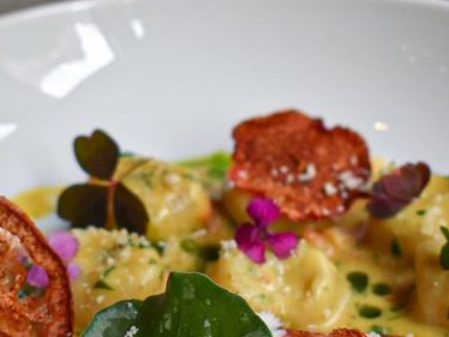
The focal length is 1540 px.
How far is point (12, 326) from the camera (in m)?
0.298
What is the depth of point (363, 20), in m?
0.379
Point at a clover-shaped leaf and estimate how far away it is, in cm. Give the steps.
Location: (101, 190)
Edges: (84, 137), (114, 228)
Size in the image = √((114 − 84)² + (228 − 137)²) = 96 px
Real size ≈ 2.1 cm
Depth = focal length × real size / size in the image = 1540 × 2.1 / 96 = 33.7 cm
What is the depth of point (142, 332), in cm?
27.5
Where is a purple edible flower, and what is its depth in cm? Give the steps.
Location: (262, 234)
Edges: (252, 199), (279, 258)
Size in the image = √((279 − 252)² + (258 − 199)²) = 65 px
Real size ≈ 1.4 cm
Depth = focal length × real size / size in the image = 1540 × 1.4 / 65 = 33.2 cm
